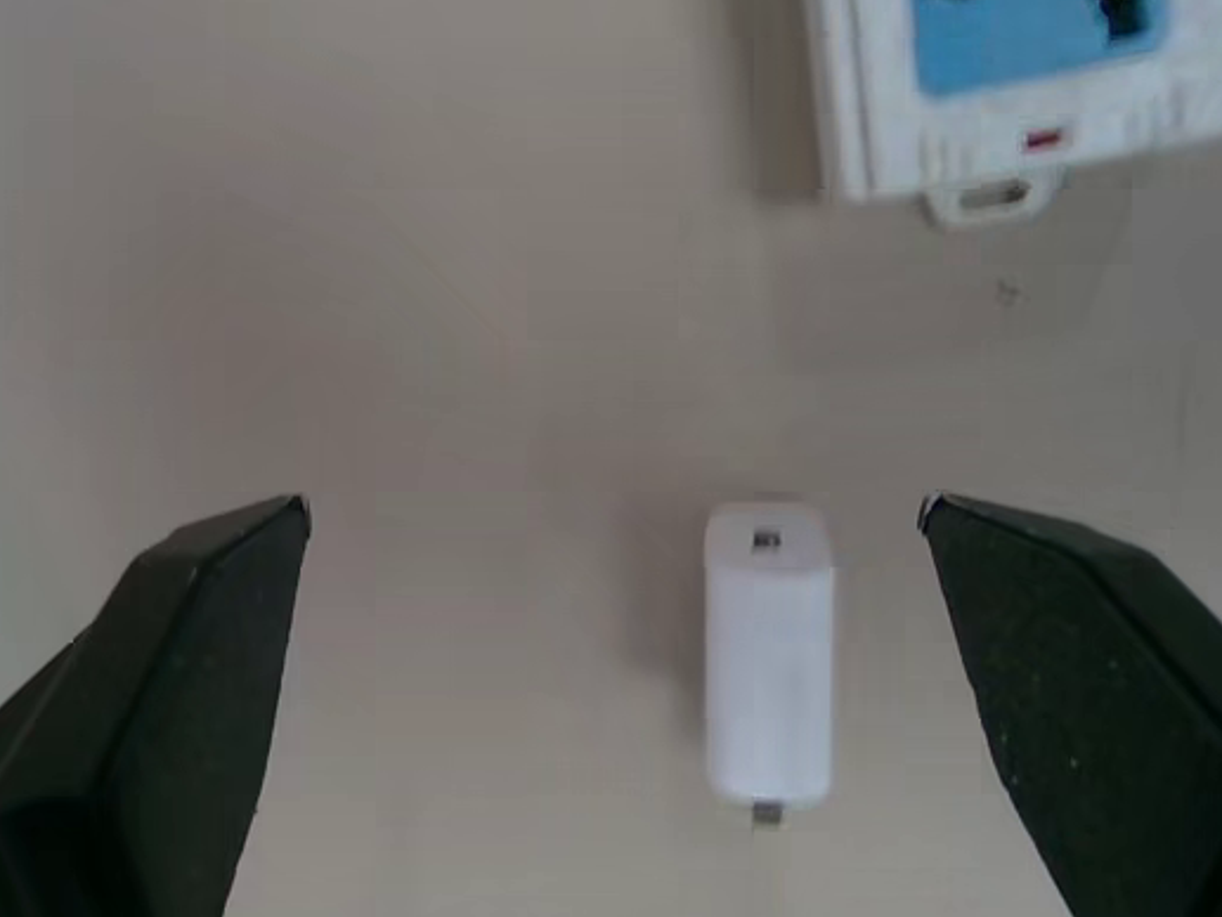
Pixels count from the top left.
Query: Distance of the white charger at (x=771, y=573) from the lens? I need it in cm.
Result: That's 16.4 centimetres.
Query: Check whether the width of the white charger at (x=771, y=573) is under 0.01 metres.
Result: No
